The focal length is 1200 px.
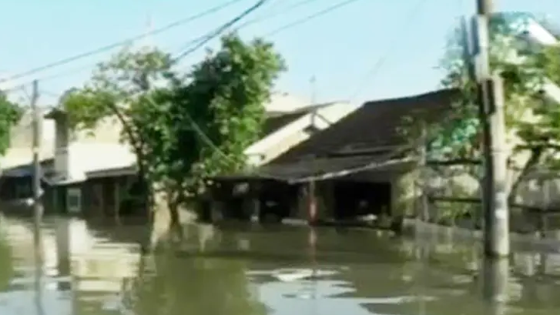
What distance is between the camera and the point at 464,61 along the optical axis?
23.4 metres

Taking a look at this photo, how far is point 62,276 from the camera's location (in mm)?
20022

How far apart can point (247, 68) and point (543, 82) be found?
1795cm

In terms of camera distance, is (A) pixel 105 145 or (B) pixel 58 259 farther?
(A) pixel 105 145

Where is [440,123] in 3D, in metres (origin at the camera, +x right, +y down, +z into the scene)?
(4.31, -0.91, 32.18)

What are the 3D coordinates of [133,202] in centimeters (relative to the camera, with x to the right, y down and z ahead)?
(-657, 204, 5396)

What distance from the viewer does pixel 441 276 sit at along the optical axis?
1887 centimetres

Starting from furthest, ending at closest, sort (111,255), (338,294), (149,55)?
(149,55) → (111,255) → (338,294)

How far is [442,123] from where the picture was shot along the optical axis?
1257 inches

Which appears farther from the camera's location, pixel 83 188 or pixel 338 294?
pixel 83 188

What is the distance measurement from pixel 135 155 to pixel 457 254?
3050 centimetres

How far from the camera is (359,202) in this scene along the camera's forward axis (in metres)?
41.4

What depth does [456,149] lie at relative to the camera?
30557 millimetres

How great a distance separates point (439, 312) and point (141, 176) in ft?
117

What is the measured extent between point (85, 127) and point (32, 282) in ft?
115

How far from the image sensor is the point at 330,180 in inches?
1565

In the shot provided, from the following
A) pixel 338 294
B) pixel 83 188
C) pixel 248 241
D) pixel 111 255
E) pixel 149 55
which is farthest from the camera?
pixel 83 188

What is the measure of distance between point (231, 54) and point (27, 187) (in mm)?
33237

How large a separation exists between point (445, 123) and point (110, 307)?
17827 millimetres

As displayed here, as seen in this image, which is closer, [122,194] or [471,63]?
[471,63]

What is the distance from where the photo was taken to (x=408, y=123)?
36.1 m

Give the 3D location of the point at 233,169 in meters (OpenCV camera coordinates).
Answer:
(-1.74, 0.46, 45.15)

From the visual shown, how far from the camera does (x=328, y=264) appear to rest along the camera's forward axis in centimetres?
2189
